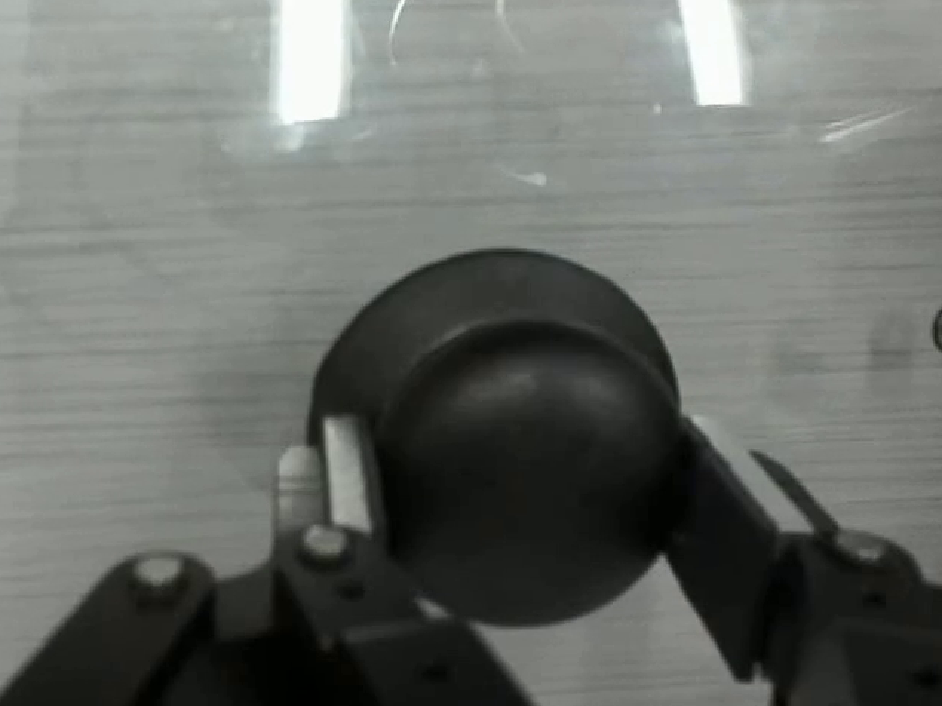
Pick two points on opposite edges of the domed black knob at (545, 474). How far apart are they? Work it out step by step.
True size ≈ 5.4 cm
Edges: (414, 273), (621, 591)
Size in the image = √((621 − 414)² + (591 − 273)²) = 379 px
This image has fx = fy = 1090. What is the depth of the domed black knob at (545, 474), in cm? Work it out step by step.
Depth = focal length × true size ÷ size in the image = 1090 × 5.4 ÷ 379 = 15.5 cm
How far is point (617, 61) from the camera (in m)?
0.186
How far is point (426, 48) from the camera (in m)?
0.184
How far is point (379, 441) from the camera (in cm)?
14.9
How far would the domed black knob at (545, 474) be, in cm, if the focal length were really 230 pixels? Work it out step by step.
Depth = focal length × true size ÷ size in the image = 230 × 5.4 ÷ 379 = 3.3 cm
